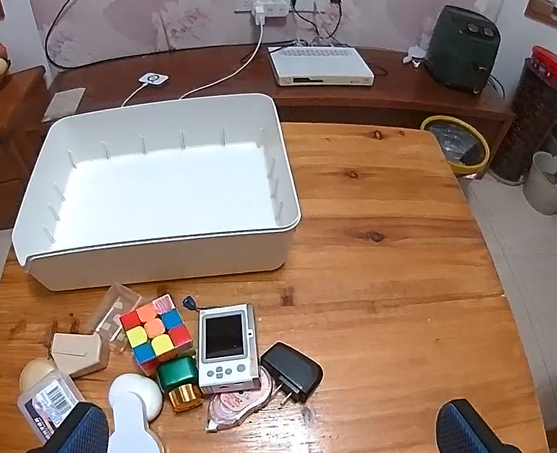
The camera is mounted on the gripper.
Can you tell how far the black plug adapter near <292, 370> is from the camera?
Estimated at 34.5 centimeters.
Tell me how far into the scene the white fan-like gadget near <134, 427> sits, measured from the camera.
Its depth is about 29.2 centimeters.
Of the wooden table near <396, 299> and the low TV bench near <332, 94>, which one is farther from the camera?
It would be the low TV bench.
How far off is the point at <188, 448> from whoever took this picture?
Around 31.3 centimeters.
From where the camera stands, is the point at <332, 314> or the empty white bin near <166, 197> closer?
Closer: the point at <332, 314>
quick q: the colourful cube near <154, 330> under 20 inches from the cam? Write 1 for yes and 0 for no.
1
